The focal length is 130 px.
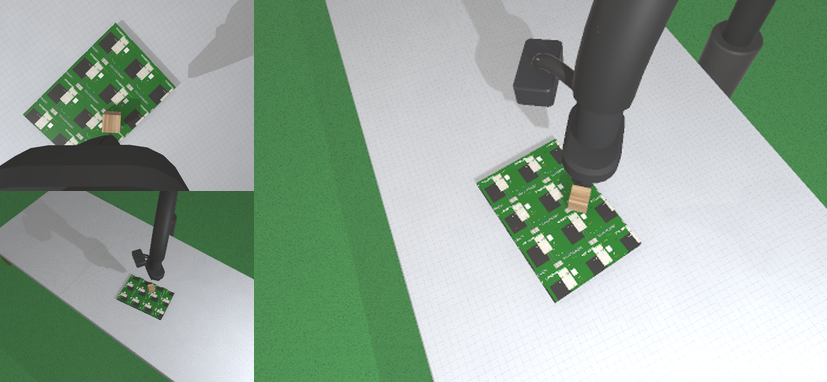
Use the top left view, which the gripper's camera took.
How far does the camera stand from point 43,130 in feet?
0.706

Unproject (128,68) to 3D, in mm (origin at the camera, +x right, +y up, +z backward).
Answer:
(2, 42, -215)

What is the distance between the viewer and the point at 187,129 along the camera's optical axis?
0.770 ft

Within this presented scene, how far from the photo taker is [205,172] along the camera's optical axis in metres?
0.241

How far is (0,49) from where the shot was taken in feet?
0.699

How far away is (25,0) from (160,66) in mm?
240

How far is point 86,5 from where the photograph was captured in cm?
21.4

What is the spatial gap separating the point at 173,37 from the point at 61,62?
191 mm

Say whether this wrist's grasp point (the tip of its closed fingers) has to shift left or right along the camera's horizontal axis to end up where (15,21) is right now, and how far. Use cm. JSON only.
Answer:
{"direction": "left", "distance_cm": 15.8}

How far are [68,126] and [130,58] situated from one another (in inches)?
5.84

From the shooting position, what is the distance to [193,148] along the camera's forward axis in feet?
0.778

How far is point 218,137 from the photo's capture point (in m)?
0.238

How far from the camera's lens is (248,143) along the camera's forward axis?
241 mm

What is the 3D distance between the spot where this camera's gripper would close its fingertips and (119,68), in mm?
122

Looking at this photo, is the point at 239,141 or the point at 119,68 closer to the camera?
the point at 119,68

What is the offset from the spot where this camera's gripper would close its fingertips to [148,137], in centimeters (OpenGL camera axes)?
(5.6, -2.4, -9.8)

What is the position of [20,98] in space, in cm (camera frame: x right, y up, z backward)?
(-17.5, -0.6, -21.9)

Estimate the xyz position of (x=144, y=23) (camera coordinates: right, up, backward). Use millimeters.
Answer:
(30, 118, -220)

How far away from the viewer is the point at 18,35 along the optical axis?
0.213m

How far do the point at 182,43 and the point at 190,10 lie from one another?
2.17 inches

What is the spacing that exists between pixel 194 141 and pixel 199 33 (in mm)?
186

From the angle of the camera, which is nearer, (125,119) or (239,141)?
(125,119)

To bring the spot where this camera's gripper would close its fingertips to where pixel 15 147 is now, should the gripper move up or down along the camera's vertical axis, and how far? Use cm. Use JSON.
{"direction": "down", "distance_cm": 3.9}

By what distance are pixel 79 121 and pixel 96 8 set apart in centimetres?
18.5
